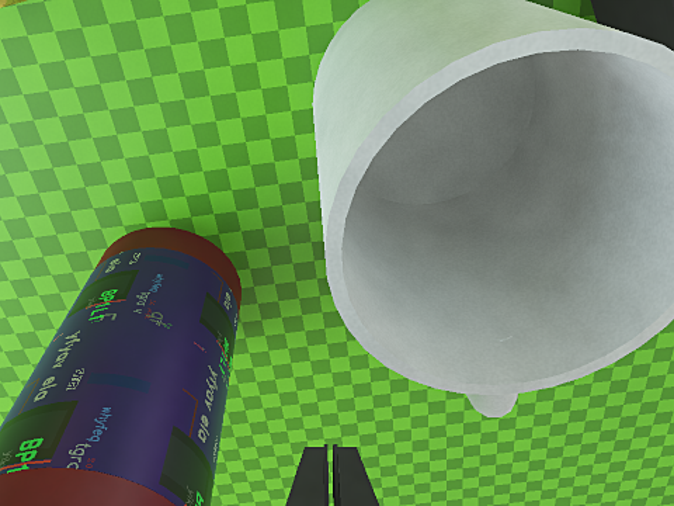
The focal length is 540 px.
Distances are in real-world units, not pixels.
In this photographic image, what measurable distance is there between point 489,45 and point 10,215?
17.6 centimetres

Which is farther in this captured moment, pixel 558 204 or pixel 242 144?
pixel 242 144

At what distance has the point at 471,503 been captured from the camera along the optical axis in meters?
0.290

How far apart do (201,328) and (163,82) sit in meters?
0.078

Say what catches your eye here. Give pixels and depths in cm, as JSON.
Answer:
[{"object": "bottle", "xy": [125, 385], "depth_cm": 12.9}, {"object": "mug", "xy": [514, 191], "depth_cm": 17.3}]

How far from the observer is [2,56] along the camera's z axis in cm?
16.2

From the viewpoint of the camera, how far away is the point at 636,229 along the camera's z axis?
0.401 feet

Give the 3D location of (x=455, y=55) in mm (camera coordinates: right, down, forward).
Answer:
(18, -30, 83)

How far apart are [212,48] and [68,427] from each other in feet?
0.372

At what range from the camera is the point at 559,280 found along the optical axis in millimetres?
136

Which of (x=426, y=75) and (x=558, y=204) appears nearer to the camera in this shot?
(x=426, y=75)

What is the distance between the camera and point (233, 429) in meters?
0.250

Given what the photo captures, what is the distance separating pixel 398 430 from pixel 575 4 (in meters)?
0.188

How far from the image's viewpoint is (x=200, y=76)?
0.168 m

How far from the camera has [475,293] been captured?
145 millimetres

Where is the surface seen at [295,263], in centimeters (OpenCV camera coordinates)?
(-1.6, 0.4, 20.6)

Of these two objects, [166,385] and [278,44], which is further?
[278,44]

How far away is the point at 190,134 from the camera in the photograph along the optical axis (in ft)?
0.583
